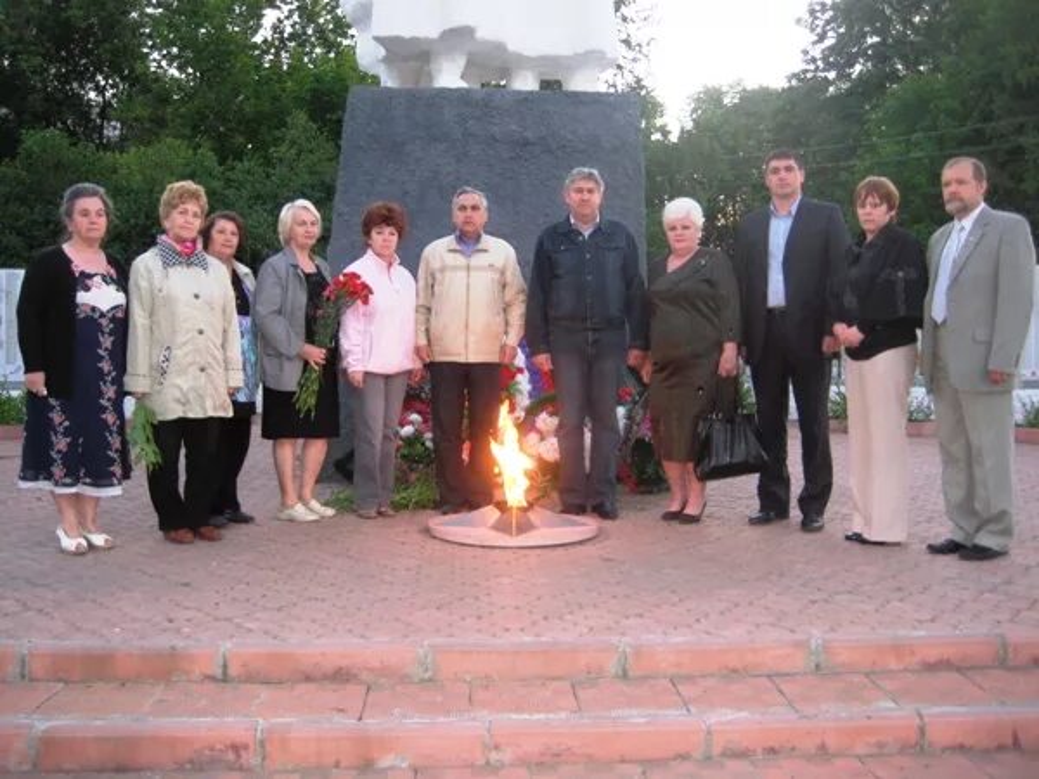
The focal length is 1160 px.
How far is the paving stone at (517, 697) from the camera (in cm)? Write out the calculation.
Edge pixels: (469, 700), (576, 697)
True size ≈ 34.4 cm
Apparent size = √((576 - 469)² + (700 - 697)²) = 107 px
Distance from the camera = focal length · true size / apparent size = 1160 · 34.4 / 107 = 372.9 cm
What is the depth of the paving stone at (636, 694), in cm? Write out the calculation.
Edge pixels: (576, 698), (680, 695)
True size ≈ 33.7 cm
Apparent size = √((680 - 576)² + (698 - 695)²) = 104 px
Distance from the camera = focal length · true size / apparent size = 1160 · 33.7 / 104 = 375.9 cm
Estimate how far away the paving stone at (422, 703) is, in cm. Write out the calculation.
Edge pixels: (365, 702), (470, 699)
True size ≈ 33.9 cm
Apparent size = √((470 - 365)² + (702 - 699)²) = 105 px
Distance from the camera = focal length · true size / apparent size = 1160 · 33.9 / 105 = 374.5 cm
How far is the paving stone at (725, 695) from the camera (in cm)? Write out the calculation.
Edge pixels: (681, 695), (781, 692)
True size ≈ 32.7 cm
Apparent size = √((781 - 681)² + (695 - 692)²) = 100 px
Distance from the camera = focal length · true size / apparent size = 1160 · 32.7 / 100 = 379.3 cm
